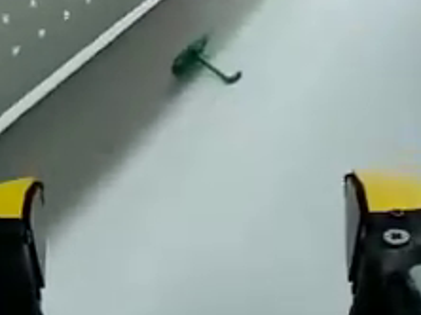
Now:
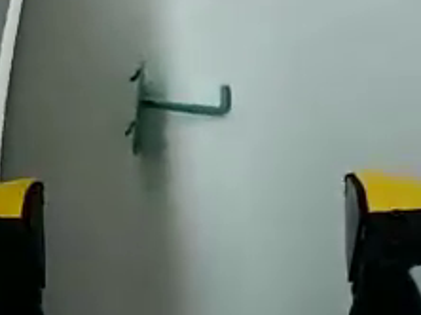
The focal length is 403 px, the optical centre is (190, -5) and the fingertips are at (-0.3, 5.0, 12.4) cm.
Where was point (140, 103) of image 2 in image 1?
[194, 54]
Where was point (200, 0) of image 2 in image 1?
[259, 34]
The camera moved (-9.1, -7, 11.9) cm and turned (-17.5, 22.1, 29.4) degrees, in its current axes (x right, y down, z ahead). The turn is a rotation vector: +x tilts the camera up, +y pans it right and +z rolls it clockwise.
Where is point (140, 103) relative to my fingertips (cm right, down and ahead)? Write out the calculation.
Same point in image 1: (194, 54)
Lens distortion: small
With the camera's turn undone = (194, 54) rotated by (17.5, -22.1, -29.4) degrees = (36, -35)
Disparity in y = -35 − 103 = -138 px
Pixels from centre = -35 − (-5) = -30 px
Depth = (focal length × move down − pixels from centre × move ahead) ÷ disparity = (403 × (-7) − (-30) × 11.9) ÷ (-138) = (-2821 − (-357)) ÷ (-138) = -2464 ÷ (-138) = 17.9 cm
Right of the camera ≈ -2.3 cm
Down from the camera ≈ 4.9 cm
From the fingertips = (right, down, depth) − fingertips = (-2.3, 4.9, 17.9) − (-0.3, 5.0, 12.4) = (-2.0, -0.1, 5.5) cm
Between the fingers? no
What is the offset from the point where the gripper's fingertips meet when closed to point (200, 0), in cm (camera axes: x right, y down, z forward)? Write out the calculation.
Same point in image 1: (259, 34)
Lens distortion: small
With the camera's turn undone = (259, 34) rotated by (17.5, -22.1, -29.4) degrees = (85, -86)
Disparity in x = 85 − 200 = -115 px
Pixels from centre = 85 − 190 = -105 px
Depth = (focal length × move right − pixels from centre × move ahead) ÷ disparity = (403 × (-9.1) − (-105) × 11.9) ÷ (-115) = (-3667.3 − (-1249.5)) ÷ (-115) = -2417.8 ÷ (-115) = 21.0 cm
Right of the camera = (x − centre x) × depth ÷ focal length = (200 − 190) × 21.0 ÷ 403 = 0.5 cm
Down from the camera = (y − centre y) × depth ÷ focal length = (0 − (-5)) × 21.0 ÷ 403 = 0.3 cm
From the fingertips = (right, down, depth) − fingertips = (0.5, 0.3, 21.0) − (-0.3, 5.0, 12.4) = (0.8, -4.7, 8.6) cm
Between the fingers? no
